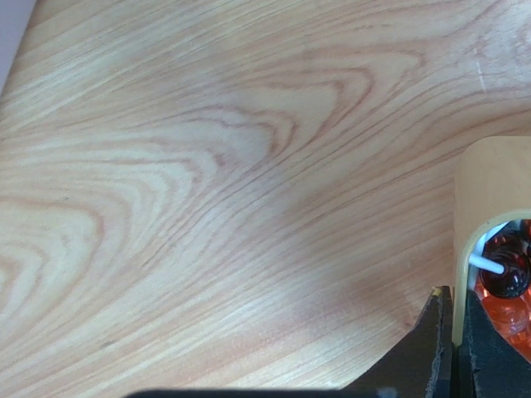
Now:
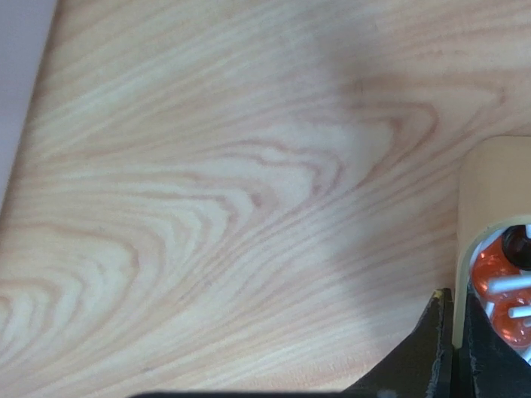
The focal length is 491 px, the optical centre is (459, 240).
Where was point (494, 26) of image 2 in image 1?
[411, 5]
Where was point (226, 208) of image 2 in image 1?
[191, 169]
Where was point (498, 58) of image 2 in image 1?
[417, 29]
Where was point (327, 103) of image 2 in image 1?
[281, 70]
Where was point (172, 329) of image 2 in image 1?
[136, 296]
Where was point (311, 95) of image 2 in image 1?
[267, 64]
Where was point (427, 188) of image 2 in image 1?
[368, 140]
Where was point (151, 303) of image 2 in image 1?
[115, 271]
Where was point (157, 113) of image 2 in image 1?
[128, 84]
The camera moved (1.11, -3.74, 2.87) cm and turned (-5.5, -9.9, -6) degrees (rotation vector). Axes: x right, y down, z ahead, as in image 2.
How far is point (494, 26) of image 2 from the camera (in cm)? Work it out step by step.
Same point in image 1: (411, 5)
Lens distortion: small
Corrected for the turn = (411, 5) rotated by (5.5, 9.9, 6) degrees = (525, -56)
Disparity in y = -56 - 26 = -82 px
Pixels from centre = -56 - 240 = -296 px
Depth = (focal length · move down - pixels from centre · move ahead) / disparity = (491 · (-3.74) - (-296) · 2.87) / (-82) = (-1836.34 - (-849.52)) / (-82) = -986.82 / (-82) = 12.0 cm
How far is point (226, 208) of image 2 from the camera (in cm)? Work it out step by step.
Same point in image 1: (191, 169)
Lens distortion: small
Corrected for the turn = (191, 169) rotated by (5.5, 9.9, 6) degrees = (299, 105)
Disparity in y = 105 - 208 = -103 px
Pixels from centre = 105 - 240 = -135 px
Depth = (focal length · move down - pixels from centre · move ahead) / disparity = (491 · (-3.74) - (-135) · 2.87) / (-103) = (-1836.34 - (-387.45)) / (-103) = -1448.89 / (-103) = 14.1 cm
